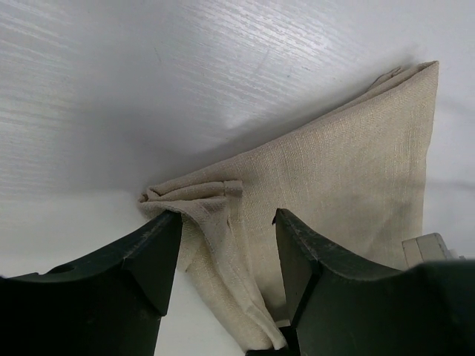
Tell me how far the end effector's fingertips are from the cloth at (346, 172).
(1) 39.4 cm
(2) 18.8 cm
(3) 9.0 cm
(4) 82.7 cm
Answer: 3
